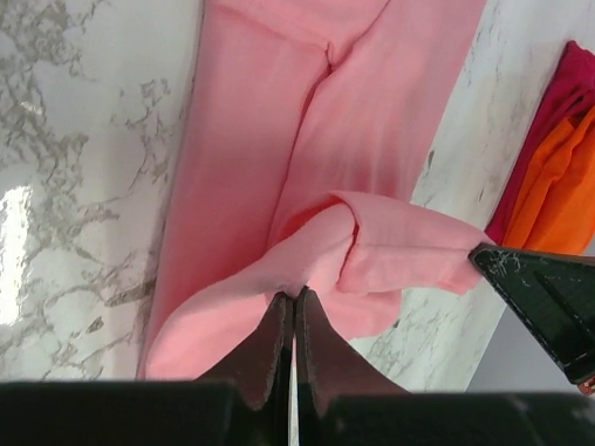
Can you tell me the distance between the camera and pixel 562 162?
0.447m

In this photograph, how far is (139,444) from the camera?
30mm

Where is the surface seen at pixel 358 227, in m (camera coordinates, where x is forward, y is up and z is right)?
(0.199, -0.002, 0.027)

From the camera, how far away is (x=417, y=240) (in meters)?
0.232

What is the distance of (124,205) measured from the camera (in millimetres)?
189

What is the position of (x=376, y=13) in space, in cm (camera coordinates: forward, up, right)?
(24.0, 10.8, 4.1)

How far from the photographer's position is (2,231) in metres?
0.160

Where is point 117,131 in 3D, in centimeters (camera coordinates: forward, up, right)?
(17.5, 3.4, -6.8)

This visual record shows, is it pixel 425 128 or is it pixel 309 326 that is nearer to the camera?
pixel 309 326

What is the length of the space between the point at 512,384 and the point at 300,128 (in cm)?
70.9

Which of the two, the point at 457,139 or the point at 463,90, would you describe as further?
the point at 457,139

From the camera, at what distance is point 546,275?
0.259 meters

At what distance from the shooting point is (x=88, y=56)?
6.23 inches

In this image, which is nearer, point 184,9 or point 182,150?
point 184,9

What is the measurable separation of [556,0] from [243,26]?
34.0 cm

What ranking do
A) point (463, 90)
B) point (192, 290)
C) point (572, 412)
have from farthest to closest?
1. point (463, 90)
2. point (192, 290)
3. point (572, 412)

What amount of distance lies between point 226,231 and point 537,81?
36.2 cm

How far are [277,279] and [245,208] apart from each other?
8.5cm

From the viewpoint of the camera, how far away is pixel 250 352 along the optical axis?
0.299 feet

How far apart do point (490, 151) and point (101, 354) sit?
1.202ft

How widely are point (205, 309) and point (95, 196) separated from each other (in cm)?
6.1

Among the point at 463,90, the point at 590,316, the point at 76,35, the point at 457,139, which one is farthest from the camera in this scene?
the point at 457,139

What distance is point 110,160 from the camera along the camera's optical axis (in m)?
0.178
